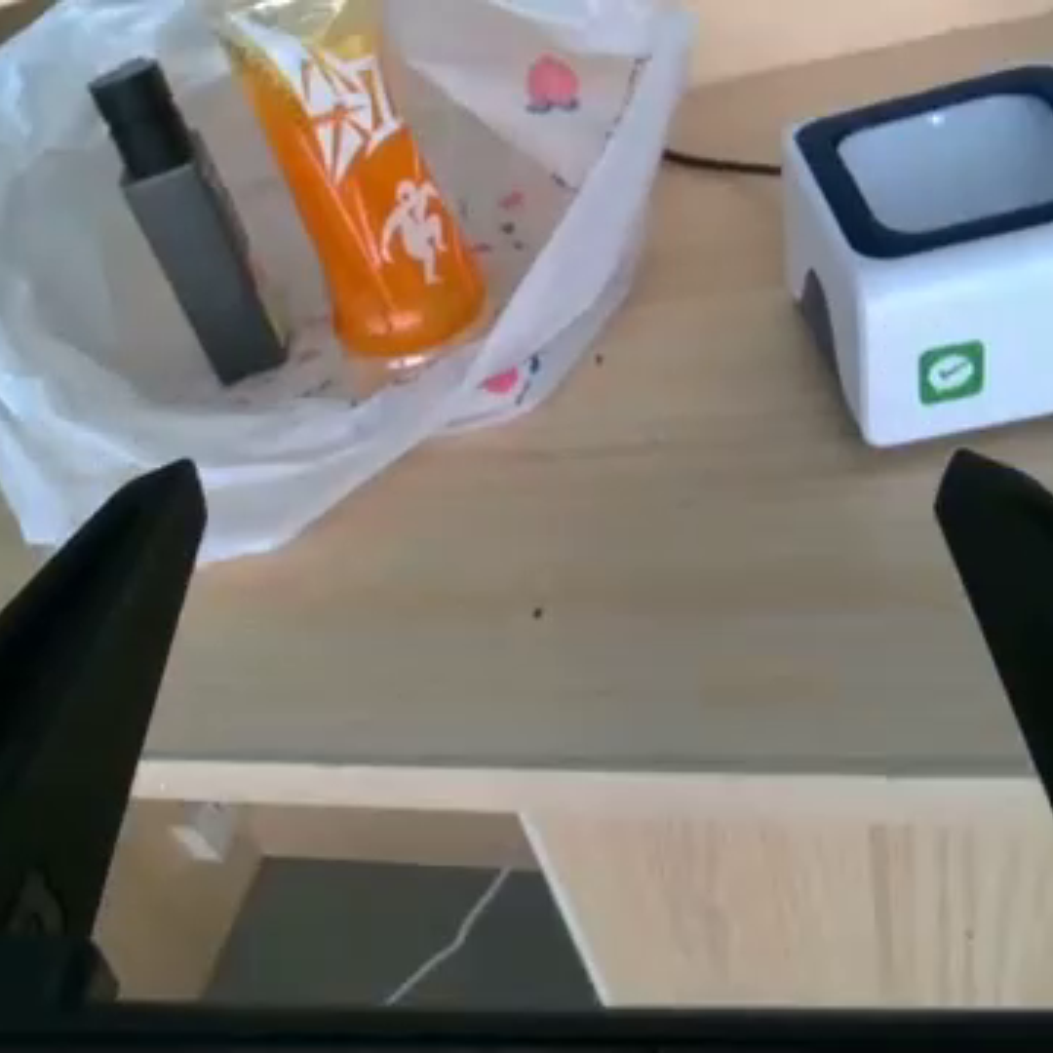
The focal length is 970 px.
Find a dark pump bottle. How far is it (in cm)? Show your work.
Pixel: (176, 238)
Opposite edges: (149, 241), (225, 203)
Apparent size = sqrt((225 - 149)^2 + (241 - 203)^2) = 85 px
Physical size ≈ 3.7 cm
Depth = focal length * physical size / apparent size = 970 * 3.7 / 85 = 42.2 cm
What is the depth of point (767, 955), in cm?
30.1
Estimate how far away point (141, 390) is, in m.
0.45
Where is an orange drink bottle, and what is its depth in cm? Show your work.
Pixel: (355, 176)
Opposite edges: (294, 195), (417, 147)
Apparent size = sqrt((417 - 294)^2 + (195 - 147)^2) = 132 px
Physical size ≈ 5.0 cm
Depth = focal length * physical size / apparent size = 970 * 5.0 / 132 = 36.7 cm
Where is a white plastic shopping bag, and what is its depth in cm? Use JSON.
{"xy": [77, 440], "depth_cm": 35.7}
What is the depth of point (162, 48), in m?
0.44
